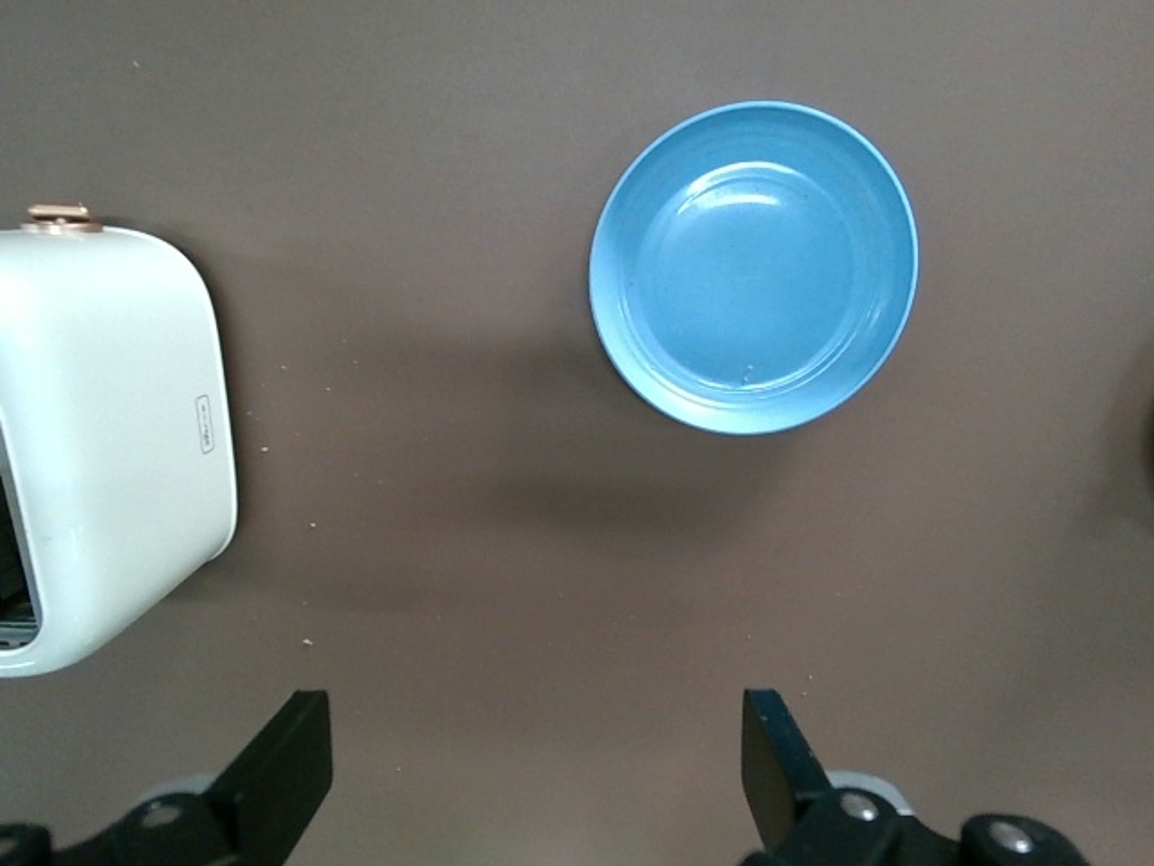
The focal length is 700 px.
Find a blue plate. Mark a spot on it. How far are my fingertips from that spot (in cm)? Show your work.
Where the fingertips would meet: pixel (539, 705), depth ≈ 16.4 cm
Blue plate: pixel (754, 257), depth ≈ 44.0 cm
Forward = object depth - fingertip depth = 44.0 - 16.4 = 27.6 cm
Right of the fingertips ≈ 11.9 cm
Down from the fingertips ≈ -17.8 cm
Total distance = sqrt(forward^2 + right^2 + down^2) = sqrt(27.6^2 + 11.9^2 + (-17.8)^2) = 34.9 cm
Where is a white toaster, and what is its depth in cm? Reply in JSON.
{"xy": [118, 473], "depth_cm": 36.6}
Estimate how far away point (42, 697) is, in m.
0.566
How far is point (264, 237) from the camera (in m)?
0.449
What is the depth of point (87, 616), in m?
0.359
